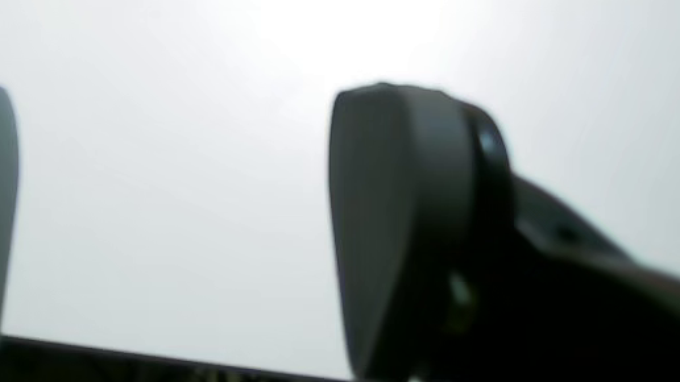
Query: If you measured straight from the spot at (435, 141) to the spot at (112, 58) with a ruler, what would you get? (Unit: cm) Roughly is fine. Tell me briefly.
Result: Just about 13 cm.
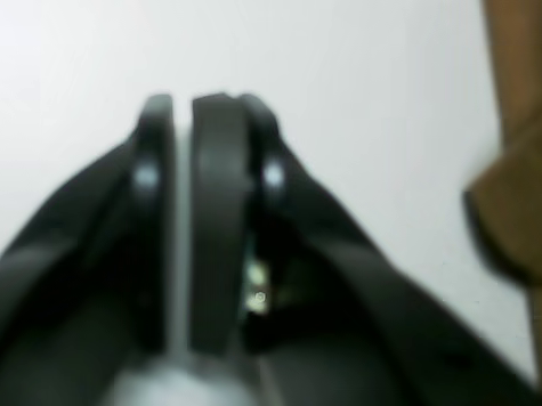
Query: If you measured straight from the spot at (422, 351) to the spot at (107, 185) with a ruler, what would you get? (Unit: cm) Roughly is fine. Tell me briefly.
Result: Just about 5 cm.
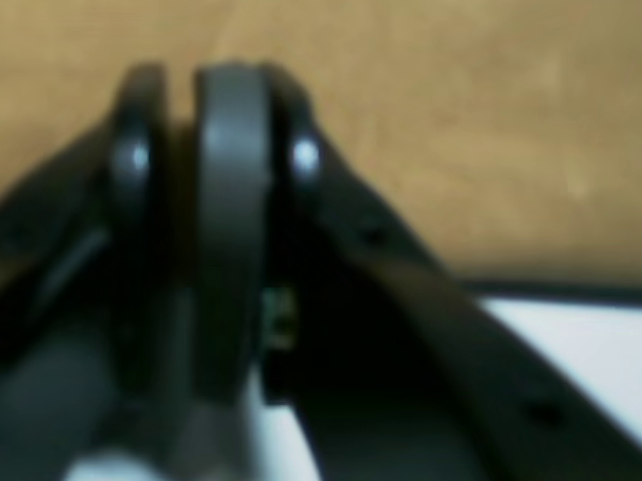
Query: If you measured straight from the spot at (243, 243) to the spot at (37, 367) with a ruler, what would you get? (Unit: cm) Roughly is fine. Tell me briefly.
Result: Just about 3 cm.
